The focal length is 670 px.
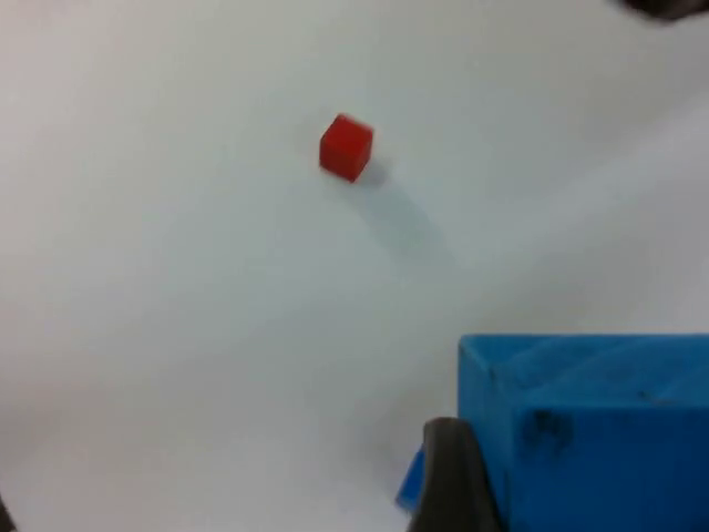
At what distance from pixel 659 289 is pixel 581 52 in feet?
0.693

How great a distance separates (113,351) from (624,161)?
38.8cm

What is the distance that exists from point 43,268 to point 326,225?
0.187 metres

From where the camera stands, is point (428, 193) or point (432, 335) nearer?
point (432, 335)

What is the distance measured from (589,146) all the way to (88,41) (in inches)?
15.40

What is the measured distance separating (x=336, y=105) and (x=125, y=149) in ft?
0.516

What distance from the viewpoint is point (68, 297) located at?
437 millimetres

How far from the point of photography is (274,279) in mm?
452

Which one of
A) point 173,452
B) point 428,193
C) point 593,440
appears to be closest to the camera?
point 593,440

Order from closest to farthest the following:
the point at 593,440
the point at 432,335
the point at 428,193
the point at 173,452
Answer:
the point at 593,440
the point at 173,452
the point at 432,335
the point at 428,193

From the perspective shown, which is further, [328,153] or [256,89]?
[256,89]

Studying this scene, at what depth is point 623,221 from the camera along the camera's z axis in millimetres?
490

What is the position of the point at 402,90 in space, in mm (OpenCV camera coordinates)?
(38, -151, 525)

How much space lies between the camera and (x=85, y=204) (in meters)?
0.465

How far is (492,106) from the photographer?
525mm

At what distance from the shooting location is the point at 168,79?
51.4cm

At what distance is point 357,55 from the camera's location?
536 millimetres

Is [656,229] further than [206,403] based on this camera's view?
Yes

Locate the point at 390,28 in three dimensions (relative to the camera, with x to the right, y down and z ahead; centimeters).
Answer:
(3.0, -20.8, 55.0)

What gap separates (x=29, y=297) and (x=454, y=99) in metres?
0.336

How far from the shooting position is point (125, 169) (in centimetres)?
47.9

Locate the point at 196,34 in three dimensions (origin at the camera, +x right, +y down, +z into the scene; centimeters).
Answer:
(-12.3, -19.6, 53.3)

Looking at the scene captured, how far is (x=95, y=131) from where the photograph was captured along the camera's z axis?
1.607 ft
